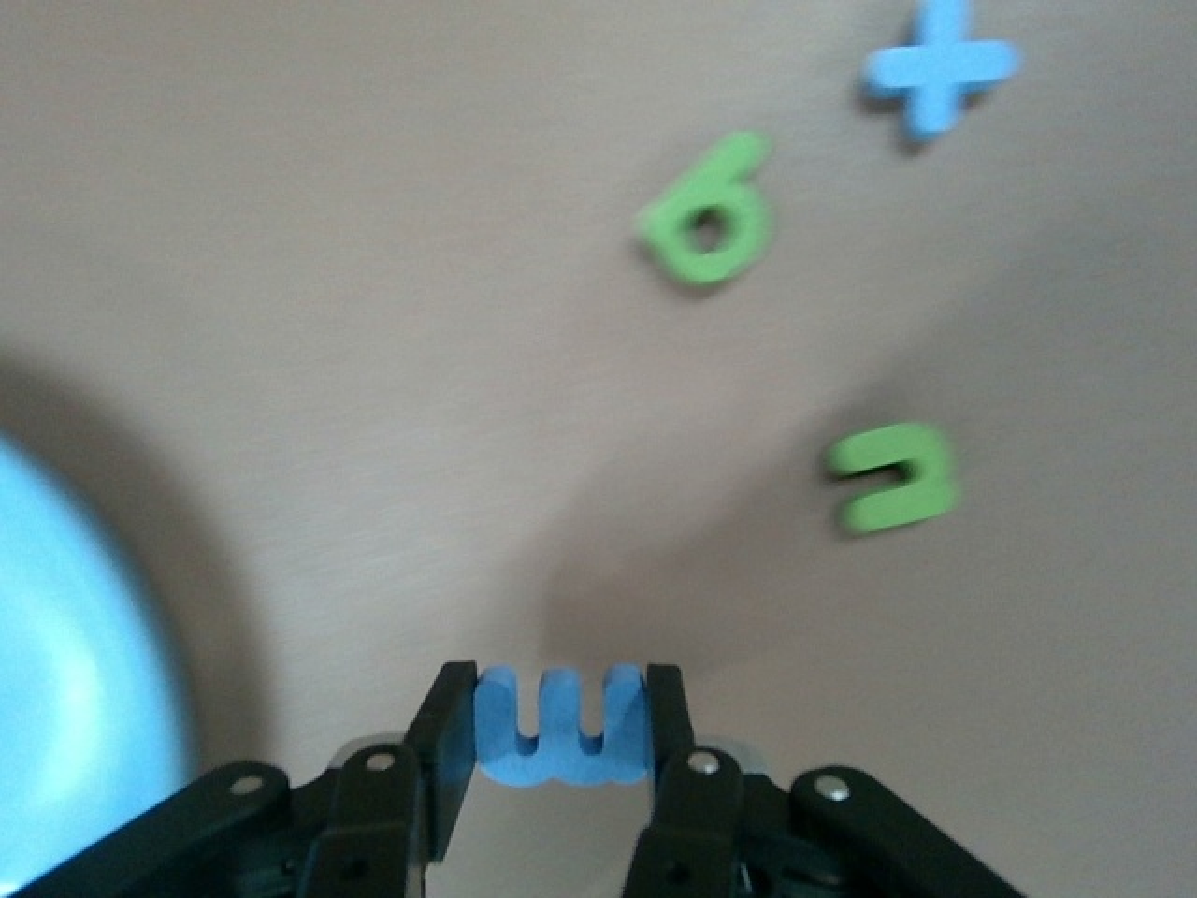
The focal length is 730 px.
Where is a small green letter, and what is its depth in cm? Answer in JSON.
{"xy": [713, 191], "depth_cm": 16.3}
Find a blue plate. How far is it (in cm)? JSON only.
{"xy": [94, 709], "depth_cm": 18.7}
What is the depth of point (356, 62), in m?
0.173
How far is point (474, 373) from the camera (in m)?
0.179
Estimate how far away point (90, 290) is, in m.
0.183
